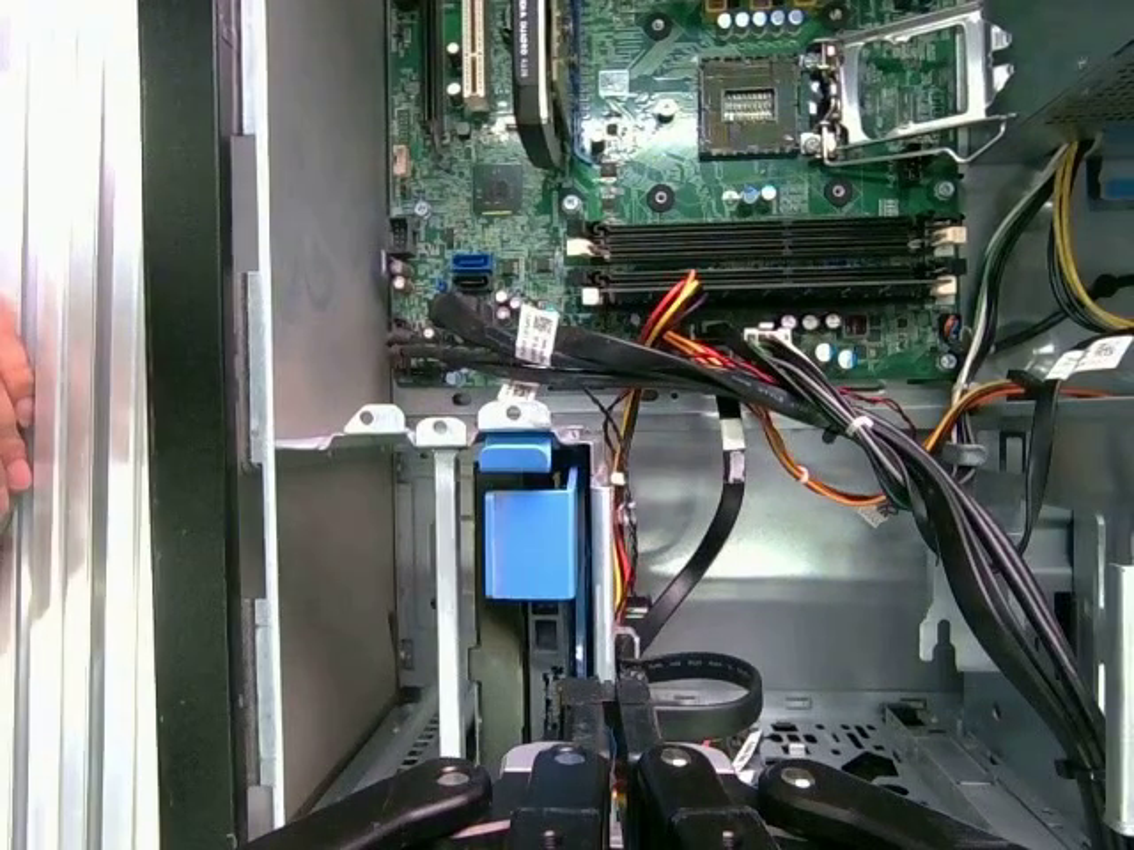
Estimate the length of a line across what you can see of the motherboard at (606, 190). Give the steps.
True size ~ 24.3 cm
Opposite edges: (390, 190), (961, 190)
Apparent size = 961 - 390 = 571 px
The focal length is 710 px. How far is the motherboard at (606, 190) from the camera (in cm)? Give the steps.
Depth = focal length * true size / apparent size = 710 * 24.3 / 571 = 30.2 cm
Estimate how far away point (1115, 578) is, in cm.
15.6
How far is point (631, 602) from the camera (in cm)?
28.5
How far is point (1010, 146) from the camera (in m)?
0.281
